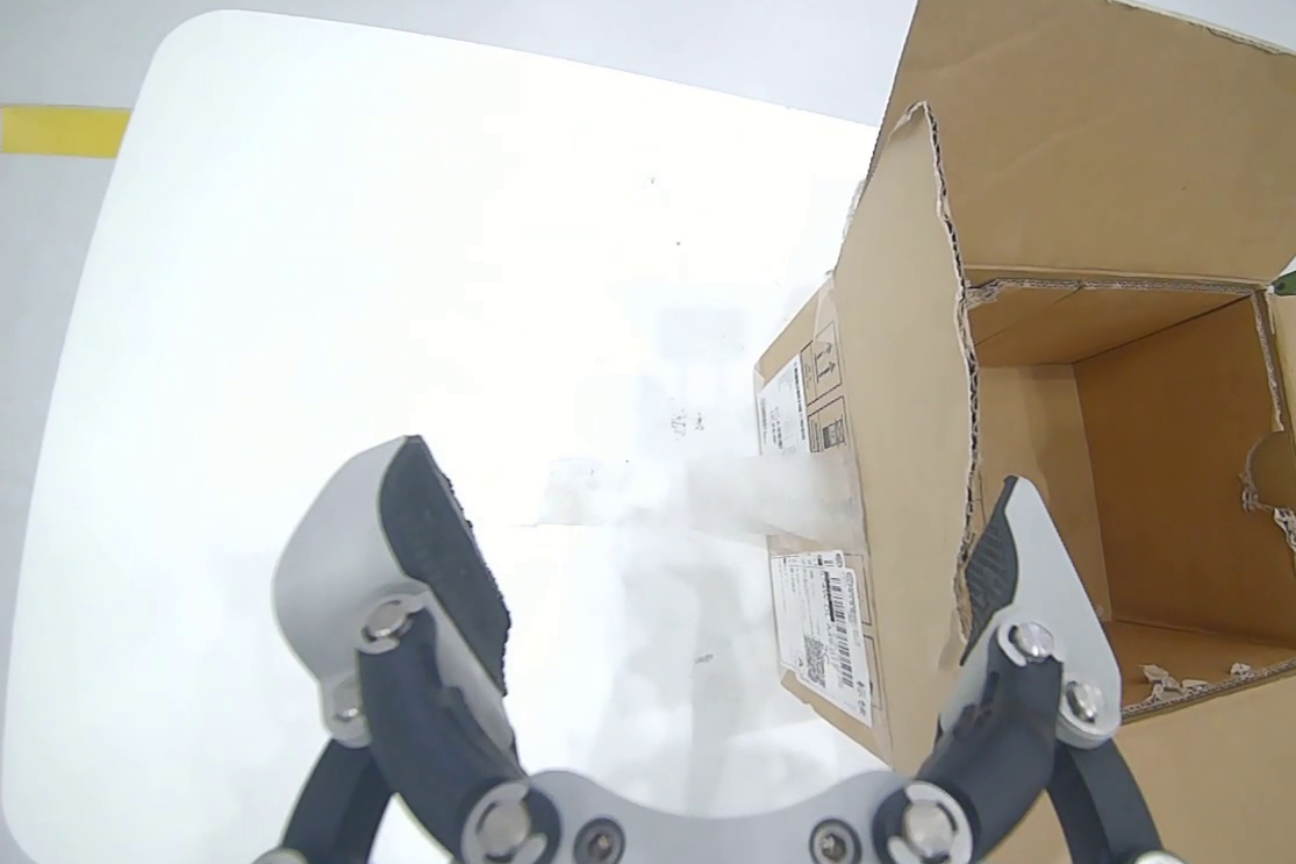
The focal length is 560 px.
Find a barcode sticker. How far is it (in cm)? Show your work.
Position in the image: (818, 614)
Endpoints: (811, 552), (828, 700)
Size in pixels = √((828 − 811)² + (700 − 552)²) = 149 px
Physical size ≈ 7.6 cm
Depth = focal length × physical size ÷ size in pixels = 560 × 7.6 ÷ 149 = 28.6 cm
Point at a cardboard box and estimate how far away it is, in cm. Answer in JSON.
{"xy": [1093, 187], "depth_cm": 25.8}
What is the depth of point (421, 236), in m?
0.380
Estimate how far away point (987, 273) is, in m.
0.297
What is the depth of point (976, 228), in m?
0.273
